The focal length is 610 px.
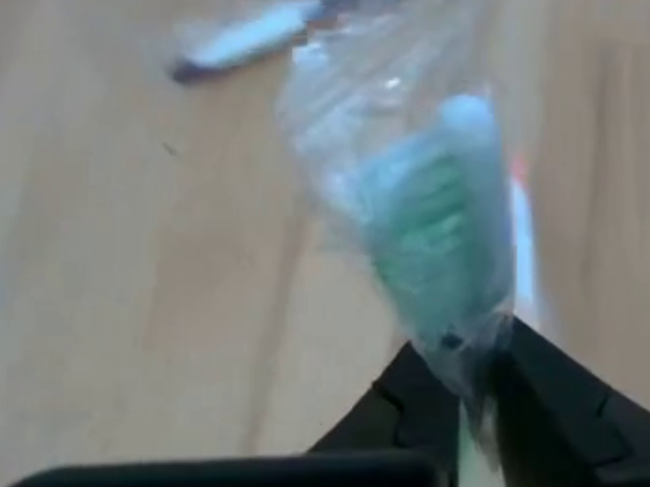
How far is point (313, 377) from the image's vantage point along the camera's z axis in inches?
9.05

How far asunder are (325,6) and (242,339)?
5.79 inches

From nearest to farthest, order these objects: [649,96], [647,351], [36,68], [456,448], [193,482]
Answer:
[193,482]
[456,448]
[647,351]
[649,96]
[36,68]

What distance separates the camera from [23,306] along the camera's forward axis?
252 mm

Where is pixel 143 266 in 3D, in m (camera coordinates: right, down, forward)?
(-0.070, 0.009, 0.250)

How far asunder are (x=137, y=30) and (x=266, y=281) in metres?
0.131

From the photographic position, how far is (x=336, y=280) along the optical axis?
23.9cm

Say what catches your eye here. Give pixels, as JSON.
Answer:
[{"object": "green toothbrush", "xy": [428, 242]}]

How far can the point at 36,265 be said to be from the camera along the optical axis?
256 mm

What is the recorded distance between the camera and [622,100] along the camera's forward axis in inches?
9.65

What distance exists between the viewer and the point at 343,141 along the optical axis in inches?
10.04

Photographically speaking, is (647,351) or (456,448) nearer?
(456,448)

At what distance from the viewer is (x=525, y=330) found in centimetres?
9.4

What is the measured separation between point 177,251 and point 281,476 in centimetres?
22.0

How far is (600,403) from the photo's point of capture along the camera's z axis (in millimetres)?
67

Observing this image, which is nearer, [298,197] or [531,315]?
[531,315]

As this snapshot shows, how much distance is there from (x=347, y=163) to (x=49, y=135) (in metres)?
0.126

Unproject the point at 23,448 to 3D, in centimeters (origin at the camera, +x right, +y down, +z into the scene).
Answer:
(-10.6, 7.3, 23.6)
